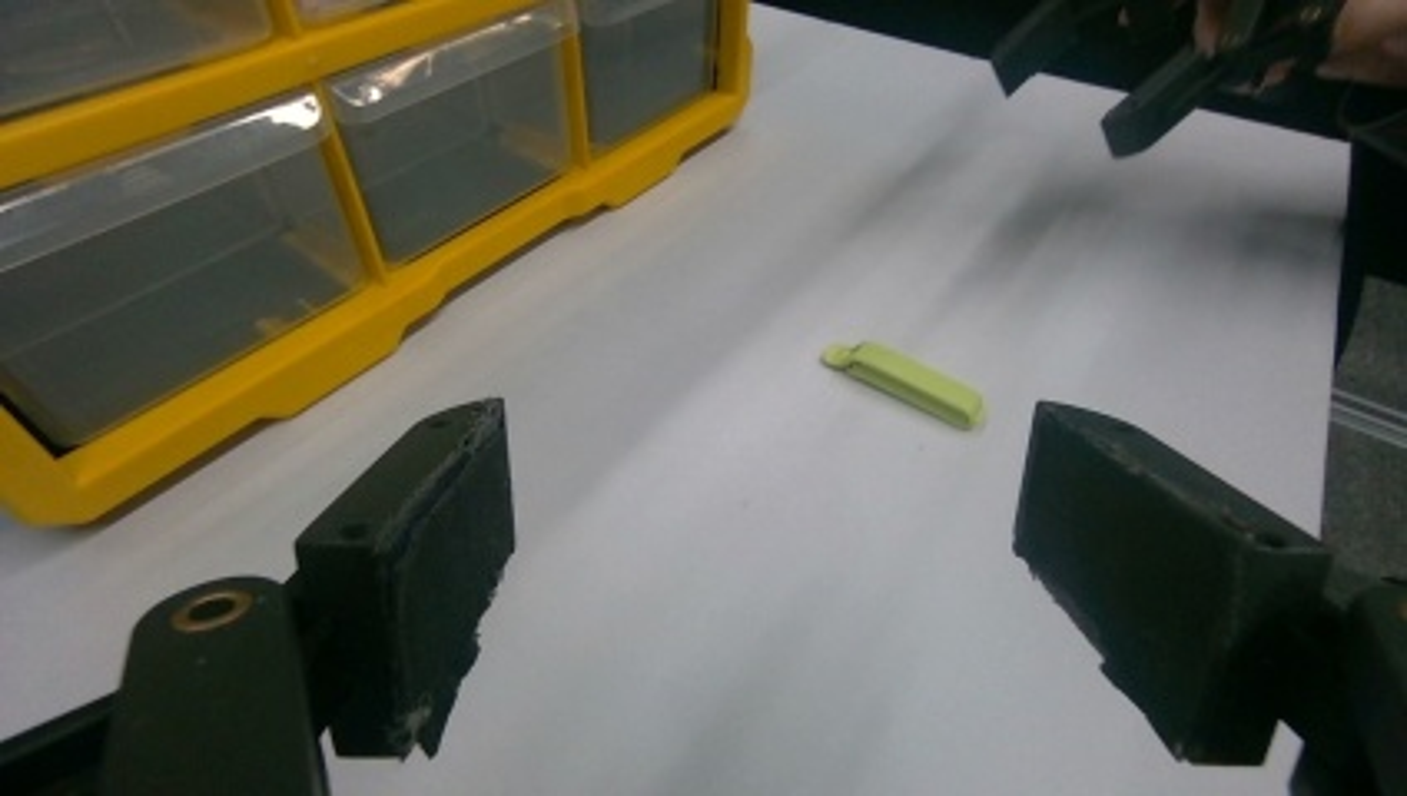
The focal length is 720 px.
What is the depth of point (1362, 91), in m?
0.33
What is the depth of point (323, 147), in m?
0.25
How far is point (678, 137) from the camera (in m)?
0.40
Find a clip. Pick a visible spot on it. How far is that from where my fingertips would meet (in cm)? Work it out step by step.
Where the fingertips would meet: pixel (765, 446), depth ≈ 11.4 cm
Clip: pixel (904, 383), depth ≈ 28.6 cm
Forward = object depth - fingertip depth = 28.6 - 11.4 = 17.2 cm
Right of the fingertips ≈ 7.0 cm
Down from the fingertips ≈ -1.4 cm
Distance = sqrt(forward^2 + right^2 + down^2) = sqrt(17.2^2 + 7.0^2 + (-1.4)^2) = 18.6 cm
